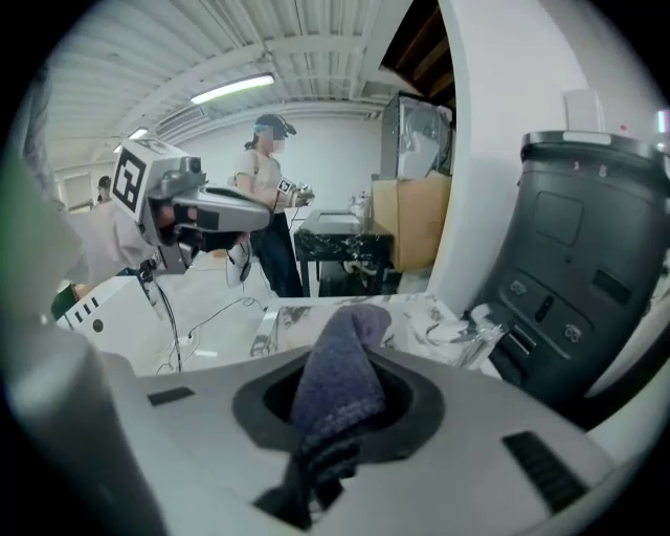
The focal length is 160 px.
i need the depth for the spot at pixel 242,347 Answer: In this image, the depth of the spot at pixel 242,347 is roughly 1154 mm.
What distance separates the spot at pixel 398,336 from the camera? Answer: The depth at the spot at pixel 398,336 is 419 mm.
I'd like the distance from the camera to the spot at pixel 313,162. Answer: The distance from the camera to the spot at pixel 313,162 comes out to 2795 mm.
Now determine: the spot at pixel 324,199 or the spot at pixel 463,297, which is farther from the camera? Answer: In terms of distance to the camera, between the spot at pixel 324,199 and the spot at pixel 463,297 the larger belongs to the spot at pixel 324,199.
